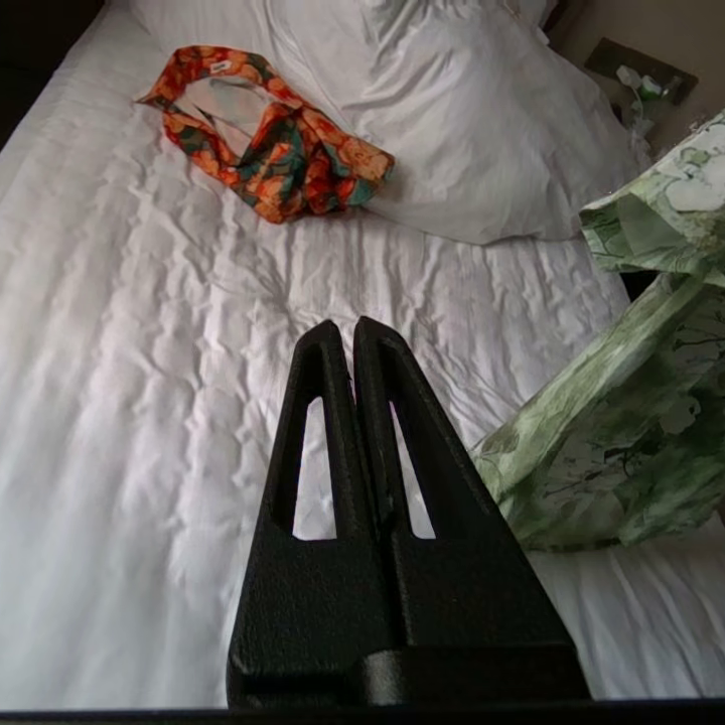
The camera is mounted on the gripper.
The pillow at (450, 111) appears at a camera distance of 110.2 centimeters.
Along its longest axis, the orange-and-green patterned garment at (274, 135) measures 43.0 centimeters.
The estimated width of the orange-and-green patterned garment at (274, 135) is 20.3 centimeters.
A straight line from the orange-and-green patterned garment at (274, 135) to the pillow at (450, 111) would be 31.2 centimeters long.
